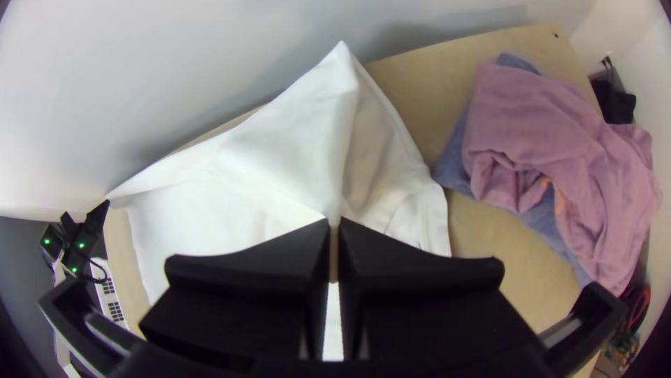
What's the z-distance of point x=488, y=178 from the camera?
Around 0.17 m
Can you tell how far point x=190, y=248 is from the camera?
Around 0.31 m
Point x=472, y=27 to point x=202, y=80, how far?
Around 0.41 m
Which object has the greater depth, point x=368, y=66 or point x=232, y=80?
Point x=232, y=80
